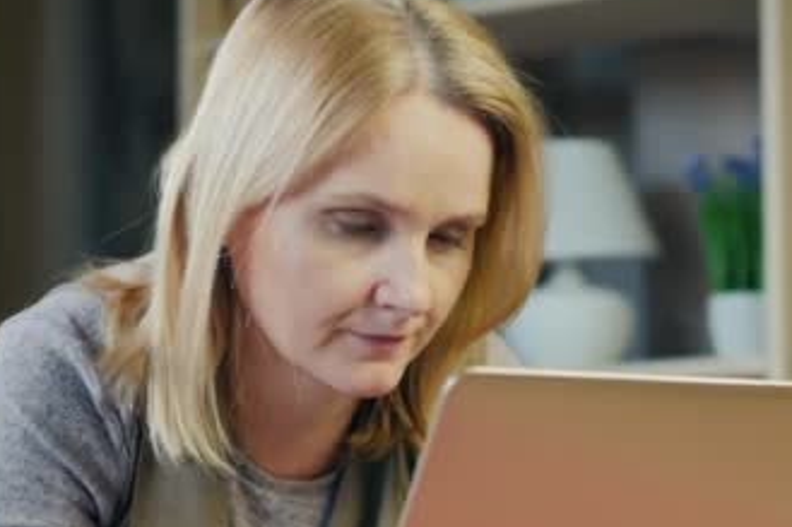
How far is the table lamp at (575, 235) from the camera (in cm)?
242.8
